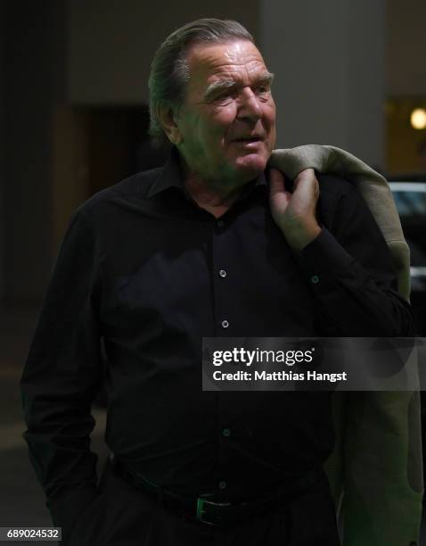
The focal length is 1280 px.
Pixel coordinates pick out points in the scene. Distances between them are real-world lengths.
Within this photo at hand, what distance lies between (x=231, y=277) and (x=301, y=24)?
7.17 meters

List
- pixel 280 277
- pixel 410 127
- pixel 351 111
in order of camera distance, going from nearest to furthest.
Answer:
pixel 280 277, pixel 351 111, pixel 410 127

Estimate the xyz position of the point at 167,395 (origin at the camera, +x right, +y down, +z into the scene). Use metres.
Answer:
(-0.09, 0.23, 2.38)

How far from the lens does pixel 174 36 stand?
8.20ft

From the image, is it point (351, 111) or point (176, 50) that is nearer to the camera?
point (176, 50)

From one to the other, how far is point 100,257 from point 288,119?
6995 mm

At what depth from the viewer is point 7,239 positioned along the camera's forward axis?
1858cm

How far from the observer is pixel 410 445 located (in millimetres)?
2545

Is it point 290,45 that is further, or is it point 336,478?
point 290,45

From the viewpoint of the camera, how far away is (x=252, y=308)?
2381 millimetres

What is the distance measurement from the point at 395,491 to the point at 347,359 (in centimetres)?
30

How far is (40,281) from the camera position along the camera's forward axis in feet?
60.7

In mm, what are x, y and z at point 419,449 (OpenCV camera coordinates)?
(412, 351, 2557)

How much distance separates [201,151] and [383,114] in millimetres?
7586

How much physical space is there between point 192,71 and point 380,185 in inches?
16.8

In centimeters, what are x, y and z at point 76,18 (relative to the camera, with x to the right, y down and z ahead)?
(-185, -344, 1730)

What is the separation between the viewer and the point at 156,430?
7.86ft

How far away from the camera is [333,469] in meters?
2.57

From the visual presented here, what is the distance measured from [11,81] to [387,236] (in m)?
16.2

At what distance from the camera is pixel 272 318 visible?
2365 mm

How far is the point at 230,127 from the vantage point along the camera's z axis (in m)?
2.42

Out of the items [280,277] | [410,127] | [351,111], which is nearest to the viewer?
[280,277]

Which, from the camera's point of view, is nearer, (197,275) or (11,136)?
(197,275)
